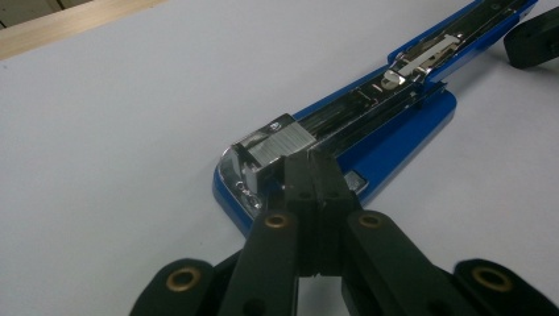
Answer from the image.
From the camera, how far is the spot at pixel (127, 267)?
Options: 0.11 m | 0.03 m | 0.21 m | 0.06 m
0.11 m
The spot at pixel (205, 173) is how far from the camera?
Options: 0.03 m | 0.08 m | 0.05 m | 0.14 m
0.14 m
I'd like the distance from the camera to the spot at pixel (96, 300).
Options: 0.11 m | 0.39 m | 0.20 m | 0.06 m
0.11 m
In this picture, how far from the camera is the spot at pixel (82, 261)?
Options: 0.24 m | 0.11 m | 0.48 m | 0.98 m
0.11 m
Which is more close to camera, the spot at pixel (1, 221) or the spot at pixel (243, 37)?
Options: the spot at pixel (243, 37) | the spot at pixel (1, 221)
the spot at pixel (1, 221)
Is it more than 0.25 m from the camera to the spot at pixel (315, 86)?
Options: No | Yes
No
Estimate how far the spot at pixel (82, 261) lies from the spot at pixel (315, 86) in the physical scene.
Options: 0.15 m | 0.43 m | 0.25 m | 0.09 m
0.15 m
What's the length of the vector from the spot at pixel (243, 37) to the spot at pixel (1, 221)?
Options: 0.08 m | 0.17 m | 0.04 m
0.17 m
